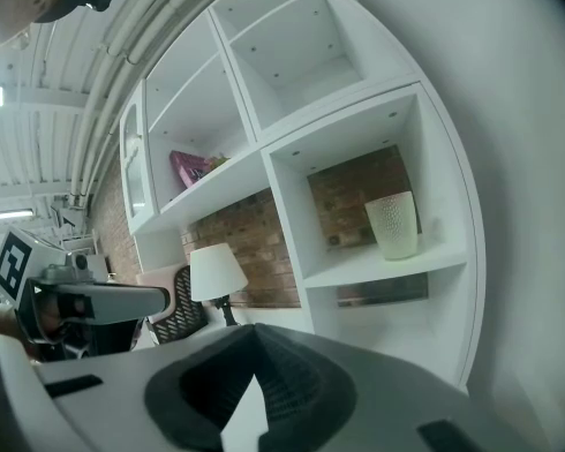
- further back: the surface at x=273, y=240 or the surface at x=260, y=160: The surface at x=273, y=240.
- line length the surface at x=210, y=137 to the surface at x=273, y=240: 509 mm.
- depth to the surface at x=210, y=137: 662 mm.
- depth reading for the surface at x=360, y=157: 519 mm.
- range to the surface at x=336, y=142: 326 mm.
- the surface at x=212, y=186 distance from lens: 408 mm.
